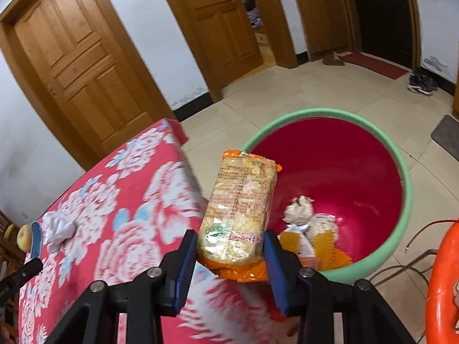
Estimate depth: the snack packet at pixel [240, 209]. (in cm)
Approximately 12 centimeters.
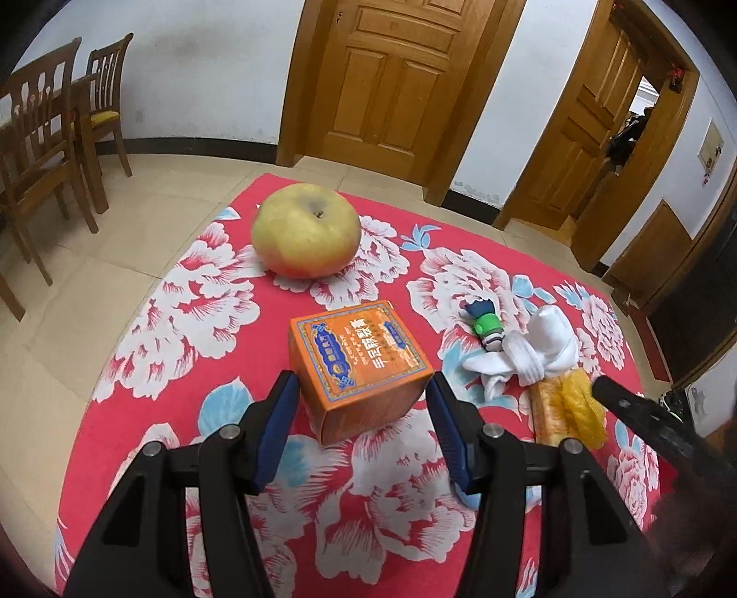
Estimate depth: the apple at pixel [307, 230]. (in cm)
Approximately 17 centimeters.
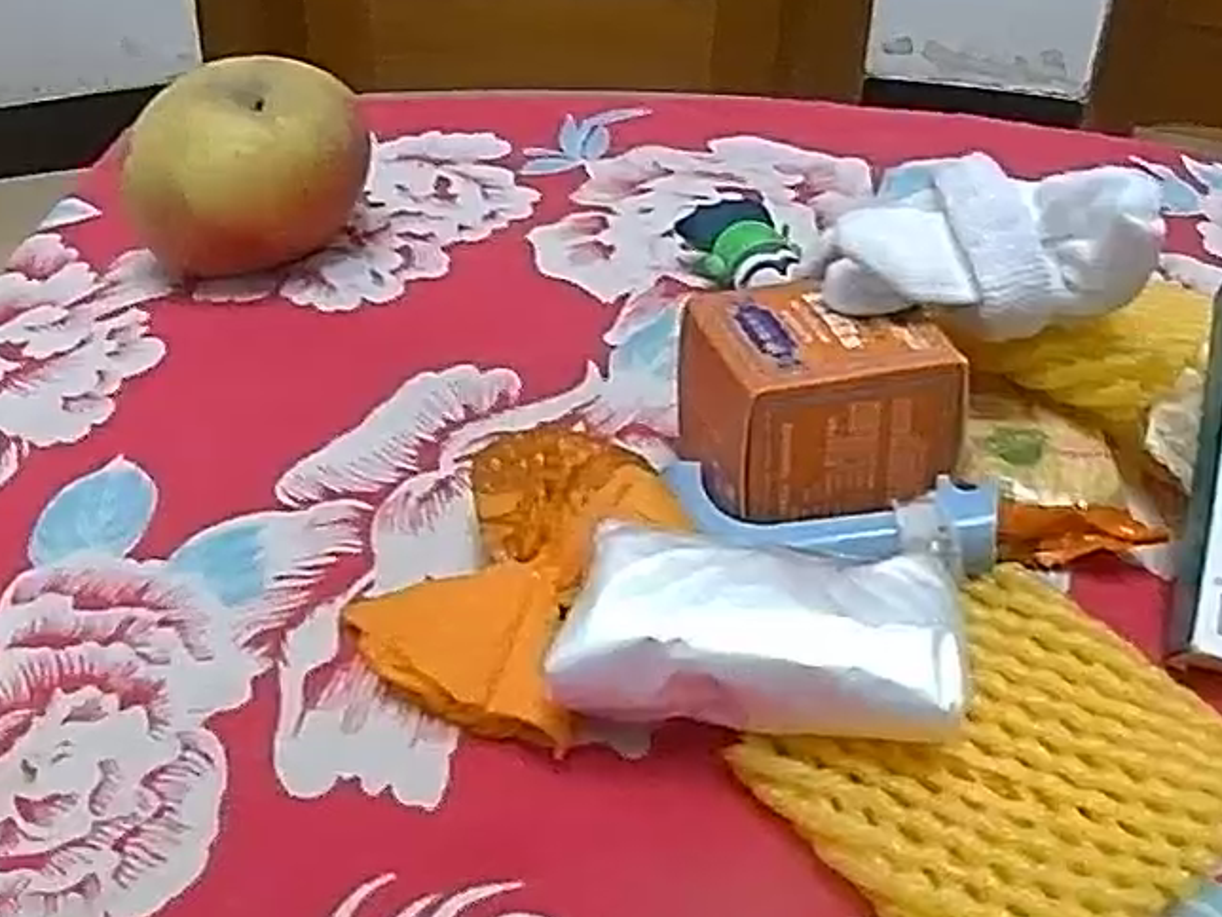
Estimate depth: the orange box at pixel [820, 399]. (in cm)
Approximately 23 centimeters.
